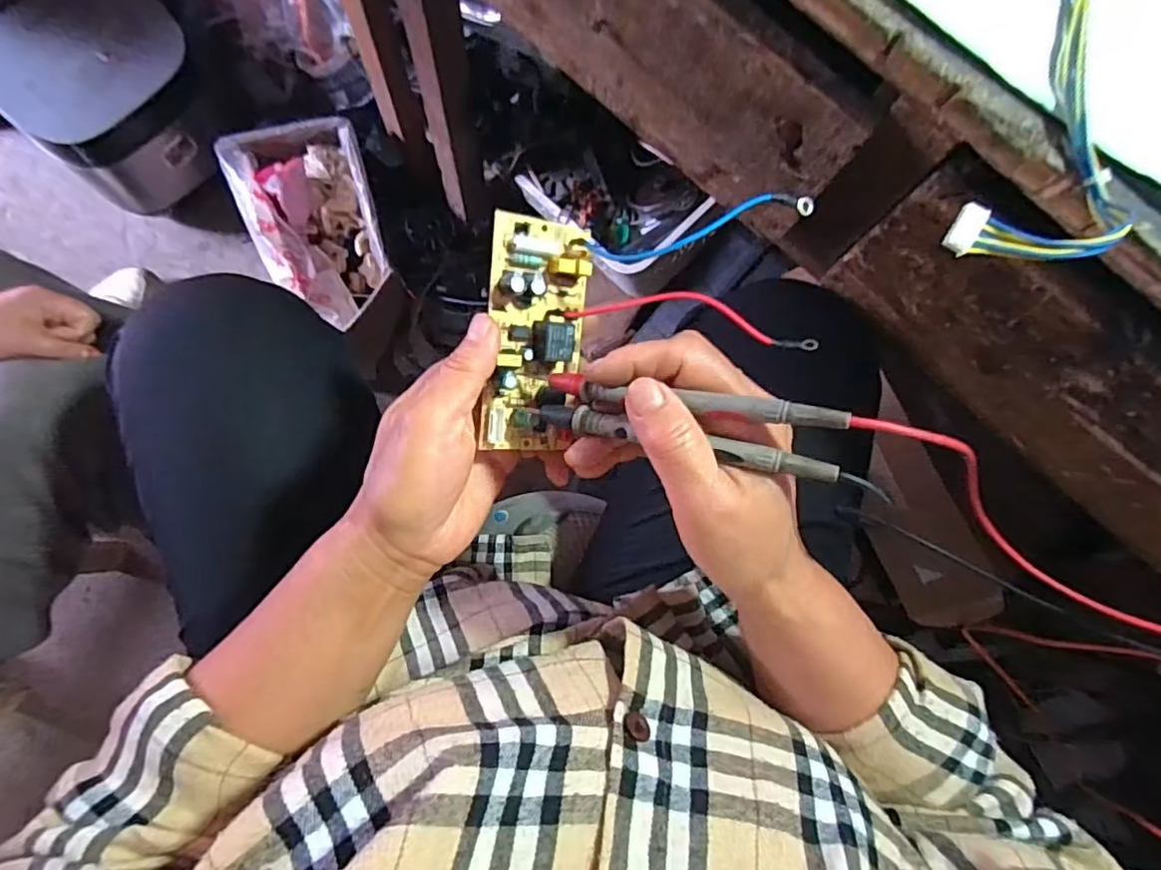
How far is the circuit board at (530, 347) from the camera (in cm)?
29.5
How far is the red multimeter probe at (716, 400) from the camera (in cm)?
25.3
